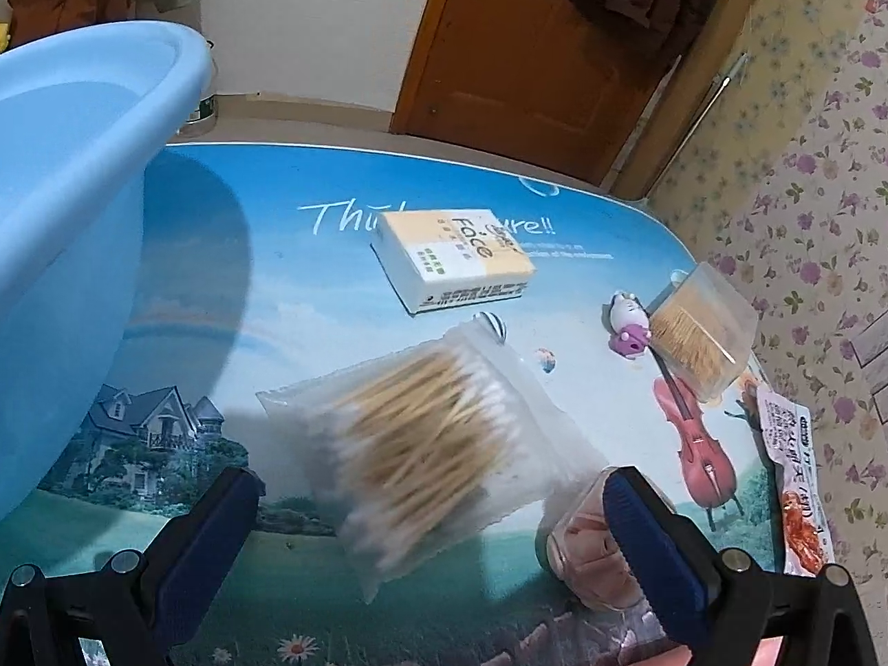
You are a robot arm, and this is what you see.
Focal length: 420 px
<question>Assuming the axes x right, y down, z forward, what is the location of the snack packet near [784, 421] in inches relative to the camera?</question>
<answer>(9.0, 1.9, 7.8)</answer>
